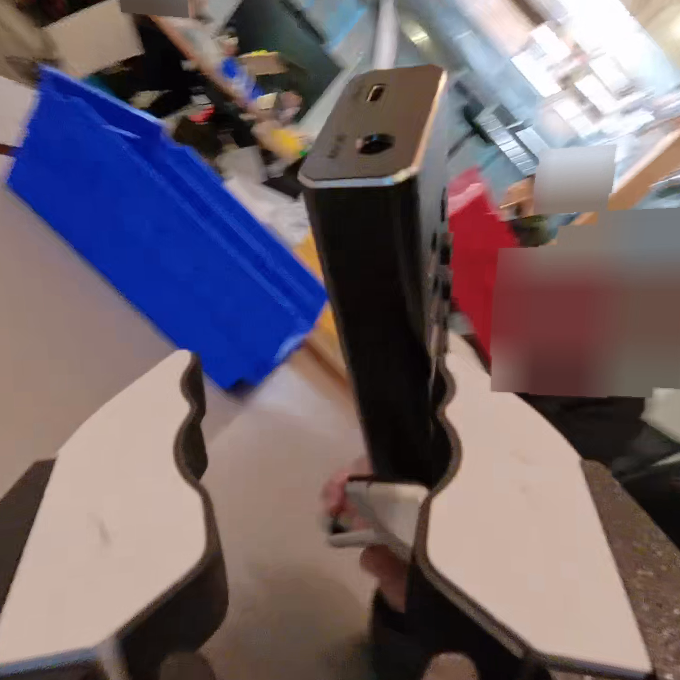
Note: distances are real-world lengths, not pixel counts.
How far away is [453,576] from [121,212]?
0.435 meters

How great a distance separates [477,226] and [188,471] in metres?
0.381

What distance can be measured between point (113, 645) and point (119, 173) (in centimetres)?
43.0

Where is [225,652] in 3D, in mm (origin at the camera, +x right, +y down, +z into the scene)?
(-59, 161, 241)

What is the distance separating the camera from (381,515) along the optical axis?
15.5 centimetres

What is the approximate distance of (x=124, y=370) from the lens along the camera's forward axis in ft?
1.202

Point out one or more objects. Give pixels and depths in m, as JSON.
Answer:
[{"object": "blue bin", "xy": [162, 239], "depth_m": 0.429}]

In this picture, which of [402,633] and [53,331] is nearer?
[402,633]

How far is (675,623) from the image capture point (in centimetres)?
6.2

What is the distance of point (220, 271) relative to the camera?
1.398 feet

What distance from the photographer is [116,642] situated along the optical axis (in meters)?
0.057

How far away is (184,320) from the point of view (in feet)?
1.458

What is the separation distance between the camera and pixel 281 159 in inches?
191.07

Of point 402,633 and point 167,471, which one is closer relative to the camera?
point 167,471

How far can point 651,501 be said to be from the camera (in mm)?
219

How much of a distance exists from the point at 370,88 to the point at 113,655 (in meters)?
0.123

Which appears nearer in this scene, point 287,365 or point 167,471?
point 167,471

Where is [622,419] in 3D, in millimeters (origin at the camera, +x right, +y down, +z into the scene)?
(618, 181, 1125)
